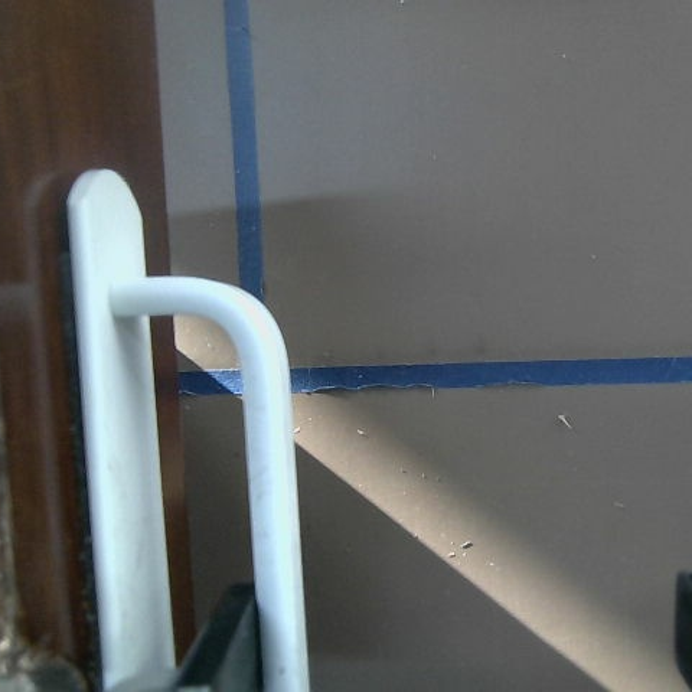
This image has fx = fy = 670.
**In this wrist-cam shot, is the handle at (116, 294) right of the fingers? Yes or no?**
no

